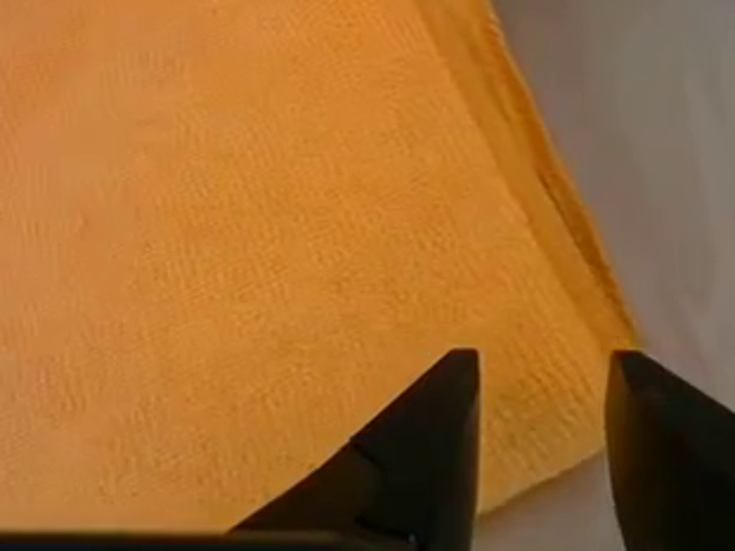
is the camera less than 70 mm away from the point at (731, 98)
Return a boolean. False
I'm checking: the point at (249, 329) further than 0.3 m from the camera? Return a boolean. False
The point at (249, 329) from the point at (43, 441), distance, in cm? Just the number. 4.7
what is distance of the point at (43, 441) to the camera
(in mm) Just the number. 165
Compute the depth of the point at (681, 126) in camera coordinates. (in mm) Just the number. 150
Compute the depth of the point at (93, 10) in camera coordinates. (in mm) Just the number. 197
